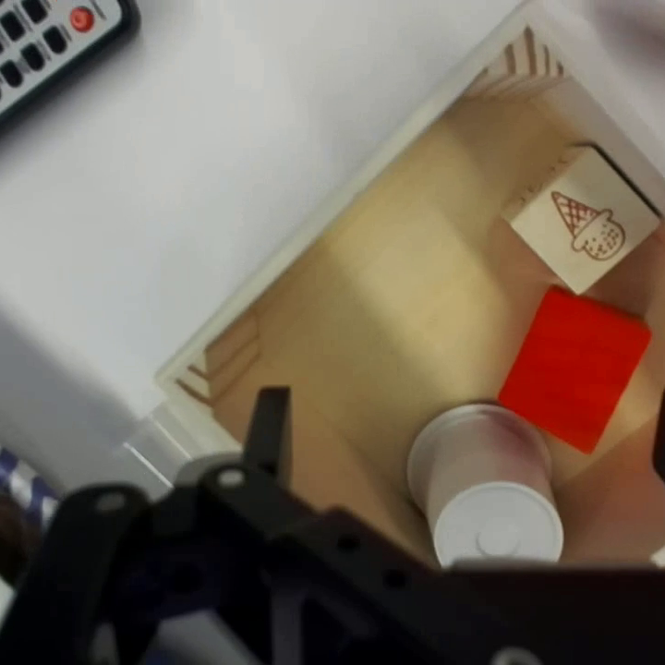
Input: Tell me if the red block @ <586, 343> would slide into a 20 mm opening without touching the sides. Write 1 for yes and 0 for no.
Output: 0
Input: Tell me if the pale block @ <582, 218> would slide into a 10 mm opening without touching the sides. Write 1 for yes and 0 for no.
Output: 0
